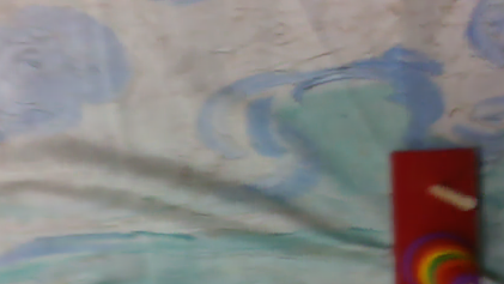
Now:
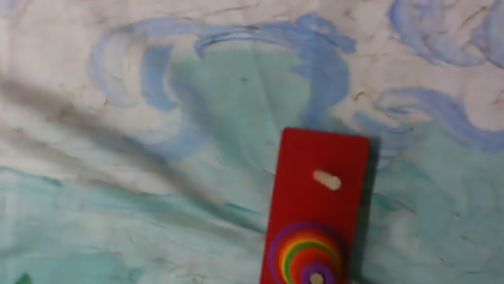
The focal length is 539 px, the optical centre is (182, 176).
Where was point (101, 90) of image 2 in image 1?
[212, 149]
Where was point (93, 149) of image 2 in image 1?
[216, 202]
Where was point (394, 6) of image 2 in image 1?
[471, 27]
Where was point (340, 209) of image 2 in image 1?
[460, 215]
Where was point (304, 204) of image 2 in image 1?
[423, 217]
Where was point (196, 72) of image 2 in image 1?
[299, 116]
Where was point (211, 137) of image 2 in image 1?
[323, 172]
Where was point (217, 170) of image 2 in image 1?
[334, 200]
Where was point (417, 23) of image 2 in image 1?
[497, 35]
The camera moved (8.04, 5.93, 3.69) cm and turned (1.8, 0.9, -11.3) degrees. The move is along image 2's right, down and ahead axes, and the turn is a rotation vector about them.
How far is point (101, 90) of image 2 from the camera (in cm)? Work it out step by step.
In image 1: (212, 149)
Lens distortion: small
With the camera's turn undone = (212, 149) rotated by (-1.8, -0.9, 11.3) degrees = (207, 171)
Parallax in x = 207 - 101 = 106 px
Pixels from centre = 207 - 182 = 25 px
Depth = (focal length * move right - pixels from centre * move ahead) / parallax = (539 * 8.04 - 25 * 3.69) / 106 = (4333.56 - 92.25) / 106 = 4241.31 / 106 = 40.0 cm
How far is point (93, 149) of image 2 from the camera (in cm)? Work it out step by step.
In image 1: (216, 202)
Lens distortion: small
With the camera's turn undone = (216, 202) rotated by (-1.8, -0.9, 11.3) degrees = (200, 224)
Parallax in x = 200 - 93 = 107 px
Pixels from centre = 200 - 182 = 18 px
Depth = (focal length * move right - pixels from centre * move ahead) / parallax = (539 * 8.04 - 18 * 3.69) / 107 = (4333.56 - 66.42) / 107 = 4267.14 / 107 = 39.9 cm
